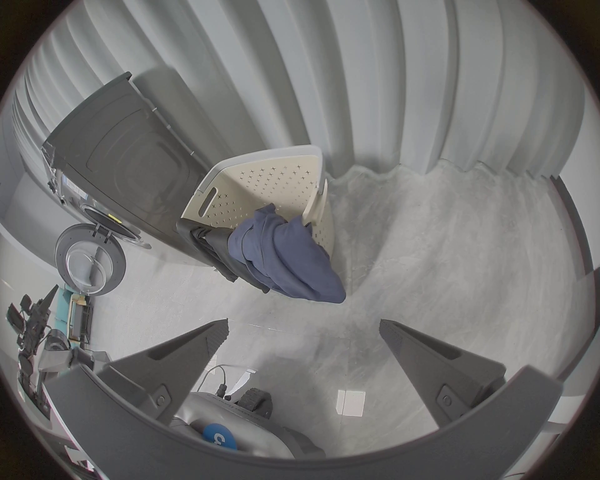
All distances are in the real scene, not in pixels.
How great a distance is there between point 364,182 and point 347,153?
0.155 metres

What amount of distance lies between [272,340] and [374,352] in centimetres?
33.5

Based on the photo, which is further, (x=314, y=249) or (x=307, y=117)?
(x=307, y=117)

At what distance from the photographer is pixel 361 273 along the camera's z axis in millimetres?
523

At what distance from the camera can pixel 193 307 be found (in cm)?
66.4

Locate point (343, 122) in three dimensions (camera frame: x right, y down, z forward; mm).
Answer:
(168, -448, 533)

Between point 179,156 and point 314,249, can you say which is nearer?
point 314,249

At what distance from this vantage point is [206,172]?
2.182 feet

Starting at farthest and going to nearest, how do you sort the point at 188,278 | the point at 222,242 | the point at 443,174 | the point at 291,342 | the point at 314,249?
the point at 188,278 > the point at 443,174 > the point at 291,342 > the point at 222,242 > the point at 314,249

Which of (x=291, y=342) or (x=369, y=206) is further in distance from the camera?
(x=369, y=206)

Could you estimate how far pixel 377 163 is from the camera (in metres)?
0.643

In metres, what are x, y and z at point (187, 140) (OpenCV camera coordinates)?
(-0.498, -0.437, 0.561)

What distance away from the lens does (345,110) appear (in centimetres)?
49.6

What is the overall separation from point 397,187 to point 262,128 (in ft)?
2.091

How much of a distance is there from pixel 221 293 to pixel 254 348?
28.0cm

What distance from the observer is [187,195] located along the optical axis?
57.5 centimetres

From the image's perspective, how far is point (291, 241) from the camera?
0.232m

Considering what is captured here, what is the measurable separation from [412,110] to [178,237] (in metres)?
1.009

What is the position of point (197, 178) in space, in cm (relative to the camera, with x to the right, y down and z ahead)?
(-45.4, -26.7, 62.1)

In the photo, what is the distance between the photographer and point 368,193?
661mm

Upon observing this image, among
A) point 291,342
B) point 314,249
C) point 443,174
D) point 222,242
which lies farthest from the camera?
point 443,174

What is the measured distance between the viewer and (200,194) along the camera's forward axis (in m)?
0.441

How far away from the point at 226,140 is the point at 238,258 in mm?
556
